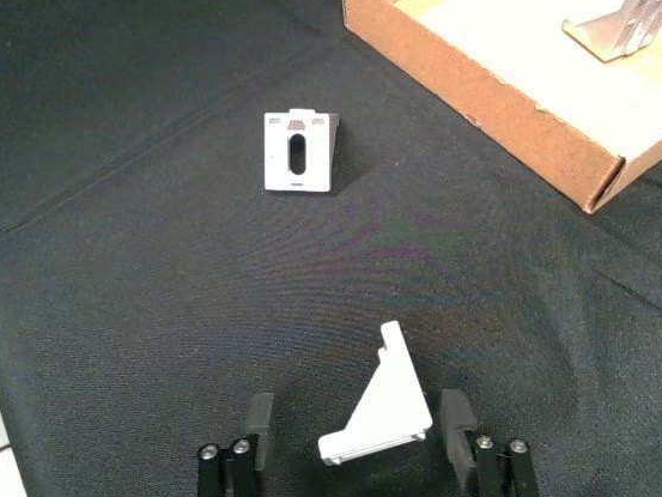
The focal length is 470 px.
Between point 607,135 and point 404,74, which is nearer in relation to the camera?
point 607,135

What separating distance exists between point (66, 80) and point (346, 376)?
0.273m

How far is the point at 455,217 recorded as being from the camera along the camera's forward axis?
0.786 feet

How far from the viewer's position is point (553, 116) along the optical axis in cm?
21.6

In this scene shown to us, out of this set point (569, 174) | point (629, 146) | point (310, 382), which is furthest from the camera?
point (629, 146)

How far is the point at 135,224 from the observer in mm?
252

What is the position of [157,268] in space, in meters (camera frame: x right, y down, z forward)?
(-0.088, 0.010, 0.238)

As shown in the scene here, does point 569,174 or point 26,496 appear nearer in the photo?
point 26,496

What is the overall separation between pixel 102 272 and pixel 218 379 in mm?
87

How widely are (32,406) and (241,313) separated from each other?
0.101 meters

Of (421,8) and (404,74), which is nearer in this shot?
(404,74)

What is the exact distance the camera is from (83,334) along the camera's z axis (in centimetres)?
22.3

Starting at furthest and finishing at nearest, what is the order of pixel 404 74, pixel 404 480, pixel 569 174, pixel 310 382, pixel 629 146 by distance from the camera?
pixel 404 74, pixel 629 146, pixel 569 174, pixel 310 382, pixel 404 480

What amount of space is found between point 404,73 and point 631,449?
0.744ft

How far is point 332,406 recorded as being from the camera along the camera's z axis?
20.0 cm

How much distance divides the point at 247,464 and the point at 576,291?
0.165 metres

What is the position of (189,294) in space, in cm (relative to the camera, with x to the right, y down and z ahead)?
(-6.9, 2.2, 23.0)

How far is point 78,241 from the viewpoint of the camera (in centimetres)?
24.9

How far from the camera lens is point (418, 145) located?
264 millimetres

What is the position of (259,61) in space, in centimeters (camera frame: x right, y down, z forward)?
(-4.7, -12.3, 30.7)

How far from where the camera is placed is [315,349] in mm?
212

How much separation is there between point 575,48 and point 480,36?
57 millimetres

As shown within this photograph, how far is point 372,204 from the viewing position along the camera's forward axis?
24.7 centimetres
